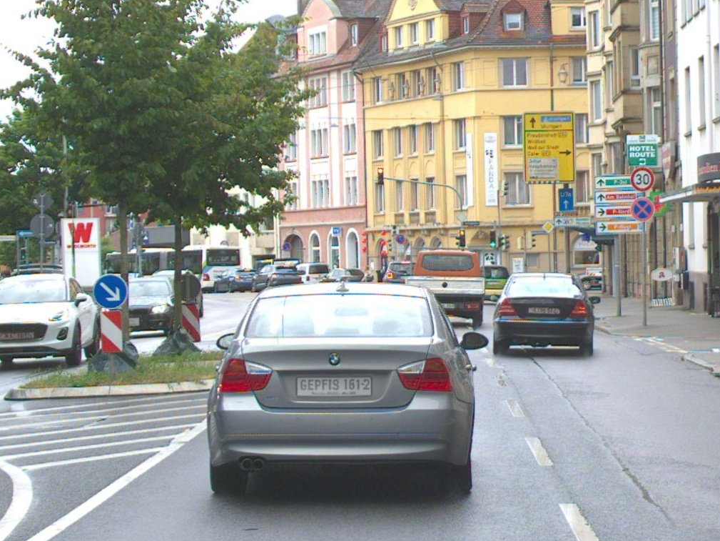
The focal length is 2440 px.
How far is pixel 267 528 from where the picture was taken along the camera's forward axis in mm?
14550

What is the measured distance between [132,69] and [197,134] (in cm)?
151

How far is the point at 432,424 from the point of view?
49.2 feet

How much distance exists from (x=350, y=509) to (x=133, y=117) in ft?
51.5

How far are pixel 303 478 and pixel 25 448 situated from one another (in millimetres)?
7211

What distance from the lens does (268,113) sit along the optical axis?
121 feet

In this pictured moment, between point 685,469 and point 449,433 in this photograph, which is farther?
point 685,469

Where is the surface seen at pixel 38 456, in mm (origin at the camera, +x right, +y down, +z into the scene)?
(-2724, 1558, 20804)

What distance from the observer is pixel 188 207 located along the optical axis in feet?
119

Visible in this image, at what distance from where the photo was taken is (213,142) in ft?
102

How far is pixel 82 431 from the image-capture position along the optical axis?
939 inches

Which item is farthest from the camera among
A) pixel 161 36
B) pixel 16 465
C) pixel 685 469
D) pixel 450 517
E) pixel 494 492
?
pixel 161 36

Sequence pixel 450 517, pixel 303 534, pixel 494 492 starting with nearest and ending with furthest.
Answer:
pixel 303 534 < pixel 450 517 < pixel 494 492

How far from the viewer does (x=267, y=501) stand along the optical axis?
15.9 m

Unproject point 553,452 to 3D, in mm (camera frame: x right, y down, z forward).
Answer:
(1577, 1472, 19906)

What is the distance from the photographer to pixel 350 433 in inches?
589

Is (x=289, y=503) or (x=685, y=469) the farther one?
(x=685, y=469)

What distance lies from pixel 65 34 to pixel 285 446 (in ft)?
52.2

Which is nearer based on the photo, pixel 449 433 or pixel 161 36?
pixel 449 433

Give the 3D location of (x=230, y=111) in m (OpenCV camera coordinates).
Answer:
(-1.67, -2.05, 31.78)

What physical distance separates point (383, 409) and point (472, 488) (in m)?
1.01

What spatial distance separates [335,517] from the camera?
590 inches

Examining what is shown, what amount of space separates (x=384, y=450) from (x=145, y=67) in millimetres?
16129
